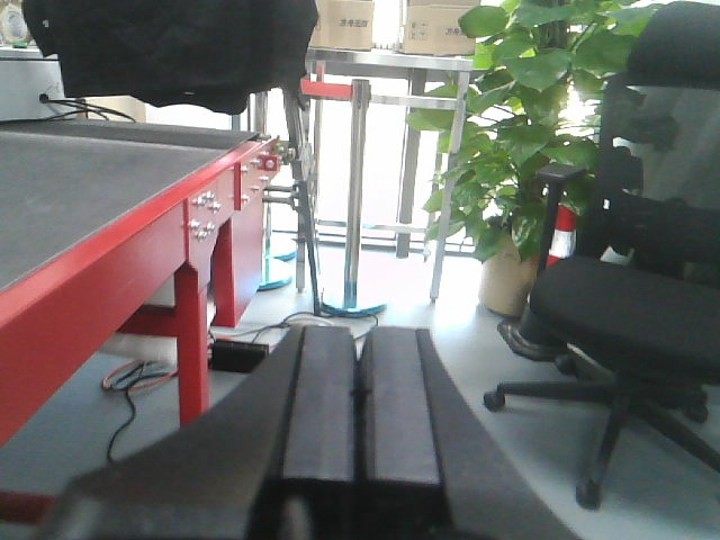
Q: please estimate depth for point x=651, y=299
A: around 1.29 metres
Q: dist point x=708, y=415 to the red table seen at x=101, y=224?
A: around 1.76 metres
